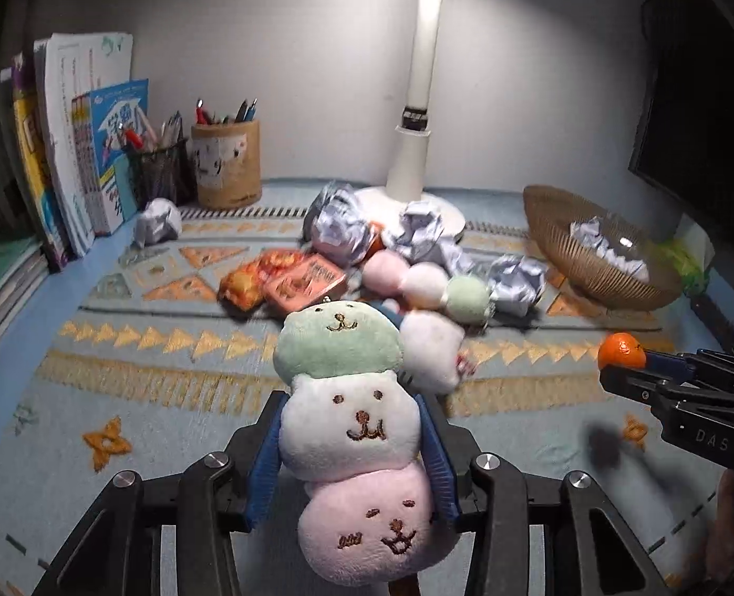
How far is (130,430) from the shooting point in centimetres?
15.4

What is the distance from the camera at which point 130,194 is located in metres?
0.371

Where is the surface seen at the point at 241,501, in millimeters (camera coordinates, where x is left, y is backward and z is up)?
(29, -60, -47)

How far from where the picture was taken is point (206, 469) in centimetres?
6.5

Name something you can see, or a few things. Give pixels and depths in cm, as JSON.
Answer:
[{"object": "plush dango skewer", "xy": [354, 438], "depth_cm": 9.1}, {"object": "patterned table mat", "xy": [154, 380], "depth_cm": 18.7}]

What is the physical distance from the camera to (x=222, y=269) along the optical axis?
297mm

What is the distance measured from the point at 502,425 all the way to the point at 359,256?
18.6 cm

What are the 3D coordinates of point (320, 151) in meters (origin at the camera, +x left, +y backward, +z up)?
(0.068, -0.449, 0.222)

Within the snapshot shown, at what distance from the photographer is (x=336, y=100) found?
0.402 metres

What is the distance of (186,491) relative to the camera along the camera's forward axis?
0.056 metres

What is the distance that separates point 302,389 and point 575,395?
22.9 centimetres

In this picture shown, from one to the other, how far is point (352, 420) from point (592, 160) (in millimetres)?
626

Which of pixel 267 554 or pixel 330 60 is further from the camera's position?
pixel 330 60

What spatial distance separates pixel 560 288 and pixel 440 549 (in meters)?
0.352

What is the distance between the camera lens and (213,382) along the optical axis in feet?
0.641

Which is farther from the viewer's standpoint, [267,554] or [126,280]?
[126,280]

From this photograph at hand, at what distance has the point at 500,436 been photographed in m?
0.186

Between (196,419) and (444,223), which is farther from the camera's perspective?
(444,223)
